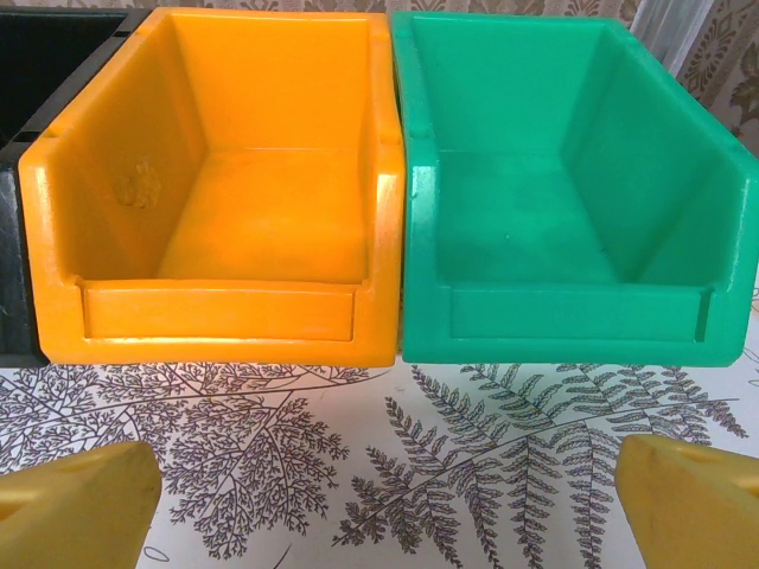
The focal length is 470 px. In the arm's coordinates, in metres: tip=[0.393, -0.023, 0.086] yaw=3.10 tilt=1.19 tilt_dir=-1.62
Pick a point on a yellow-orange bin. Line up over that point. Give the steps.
Yellow-orange bin: at (211, 195)
Spot straight below the gripper: (384, 552)
Error right in the picture ≈ -0.093 m
Error up in the picture ≈ 0.175 m
Picture right, in the arm's axes = (cos(yaw), sin(yaw)) = (cos(3.10), sin(3.10)) = (-0.999, 0.042)
Picture up, in the arm's axes = (-sin(yaw), cos(yaw)) = (-0.042, -0.999)
Move = error right × picture right + error up × picture up = -0.093 × (-0.999, 0.042) + 0.175 × (-0.042, -0.999) = (0.086, -0.179) m
Goal = tip + move = (0.393, -0.023) + (0.086, -0.179) = (0.479, -0.202) m
Distance to move = √(0.086² + (-0.179)²) = 0.199 m
Lined up already (within 0.02 m)? 0.199 ≥ 0.02, so no
